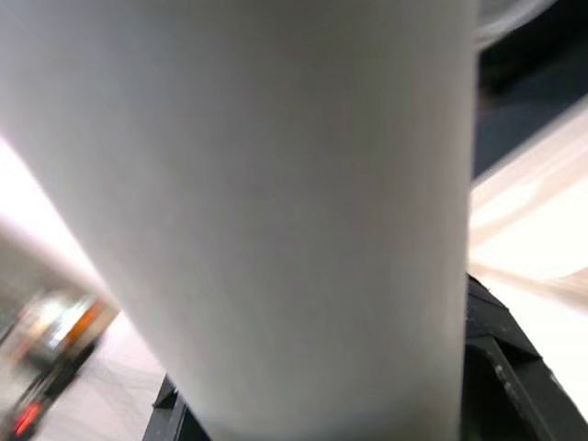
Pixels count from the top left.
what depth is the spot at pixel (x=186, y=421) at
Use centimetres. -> It's about 6.6 cm away.
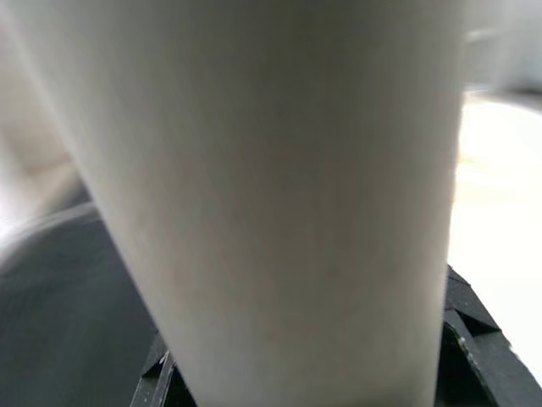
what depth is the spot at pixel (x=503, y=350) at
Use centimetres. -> It's about 6.0 cm away.
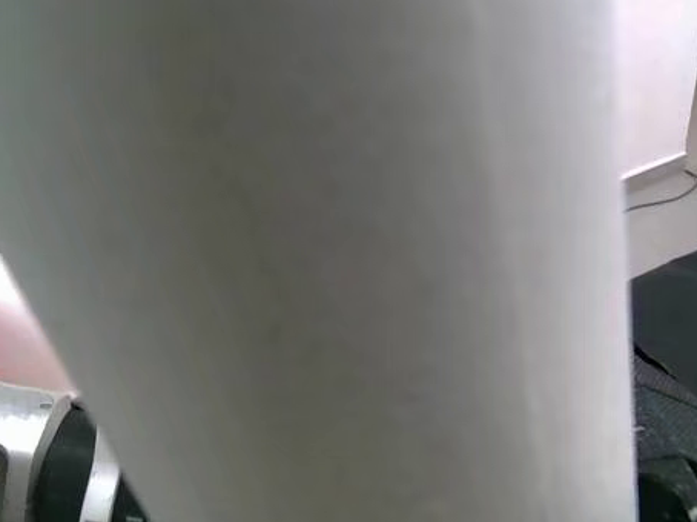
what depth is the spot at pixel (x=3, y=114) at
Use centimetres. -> It's about 4.7 cm away.
